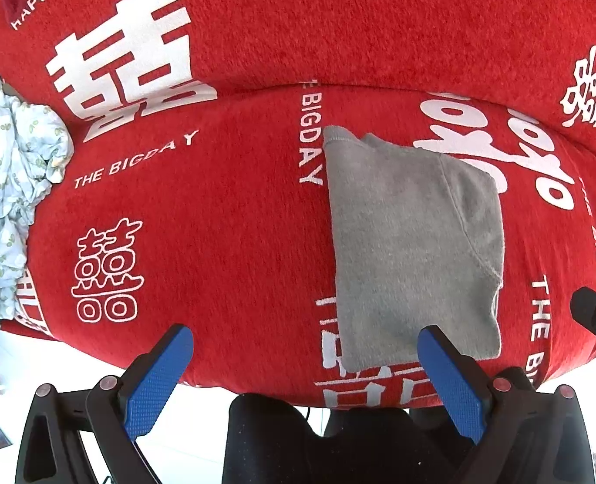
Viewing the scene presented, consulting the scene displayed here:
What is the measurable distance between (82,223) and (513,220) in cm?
75.8

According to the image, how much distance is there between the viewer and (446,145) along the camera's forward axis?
0.361m

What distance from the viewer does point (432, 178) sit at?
1.008 feet

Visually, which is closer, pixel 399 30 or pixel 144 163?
pixel 399 30

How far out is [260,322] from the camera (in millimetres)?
342

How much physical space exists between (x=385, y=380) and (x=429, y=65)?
468 millimetres

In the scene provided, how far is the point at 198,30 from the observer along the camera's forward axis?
29.9 centimetres

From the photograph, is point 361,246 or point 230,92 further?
point 230,92

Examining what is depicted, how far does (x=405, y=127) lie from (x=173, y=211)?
1.283 ft

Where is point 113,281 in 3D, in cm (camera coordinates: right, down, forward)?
(-30.9, 6.5, 37.3)

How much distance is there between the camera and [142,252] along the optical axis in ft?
1.242

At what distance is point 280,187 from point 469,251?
26.5 cm

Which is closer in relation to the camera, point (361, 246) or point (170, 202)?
point (361, 246)

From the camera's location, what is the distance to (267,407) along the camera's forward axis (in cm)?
34.4

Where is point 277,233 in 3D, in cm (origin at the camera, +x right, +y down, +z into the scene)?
(-2.7, -1.1, 35.9)

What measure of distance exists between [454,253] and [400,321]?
10.4cm

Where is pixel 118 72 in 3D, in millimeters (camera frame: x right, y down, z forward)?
(-331, -315, 341)

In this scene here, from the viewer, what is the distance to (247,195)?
0.382 meters

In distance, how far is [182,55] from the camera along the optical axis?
1.098 ft

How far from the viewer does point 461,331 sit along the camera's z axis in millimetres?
260

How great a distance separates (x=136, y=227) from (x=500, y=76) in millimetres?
654
